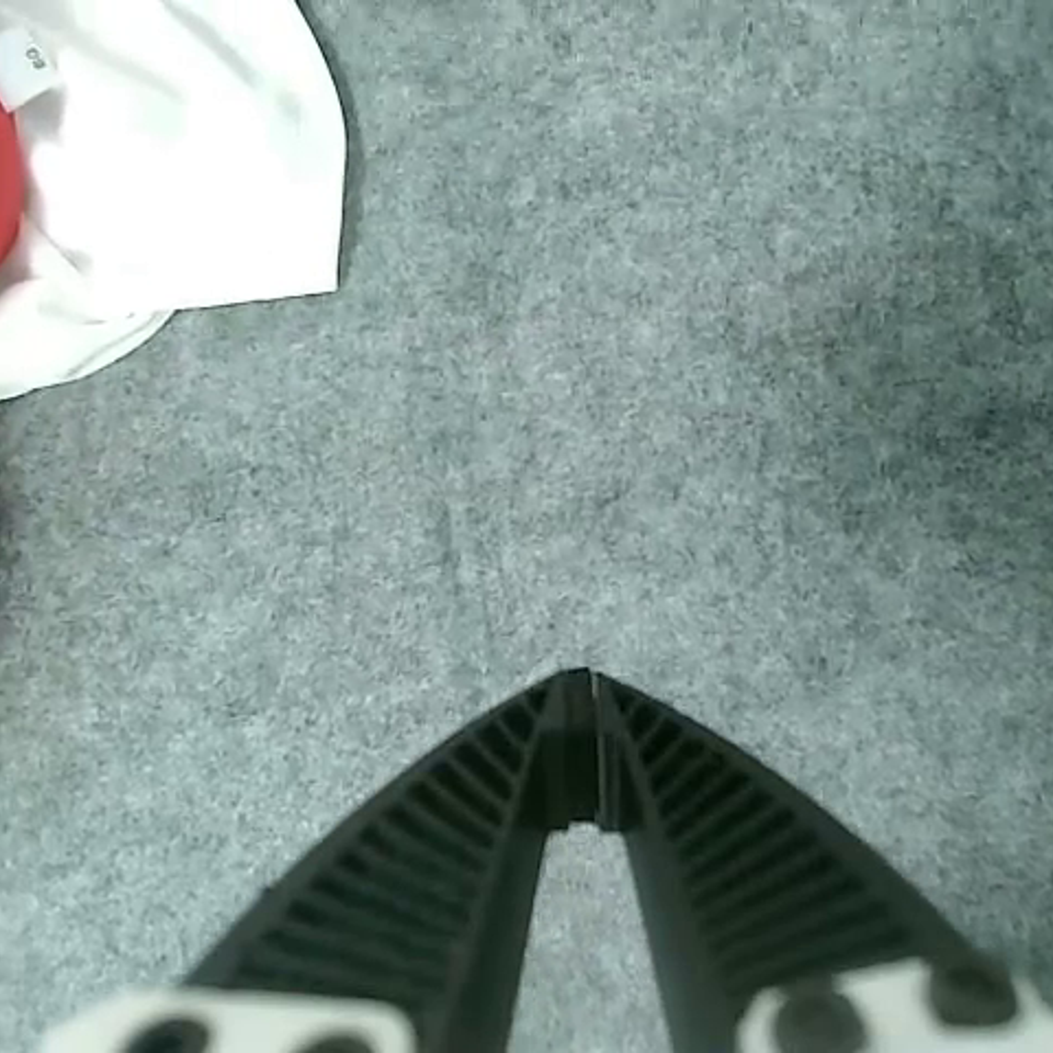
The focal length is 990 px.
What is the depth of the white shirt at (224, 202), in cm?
24.3
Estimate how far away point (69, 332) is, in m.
0.253
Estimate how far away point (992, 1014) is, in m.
0.075
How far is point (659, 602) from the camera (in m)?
0.244
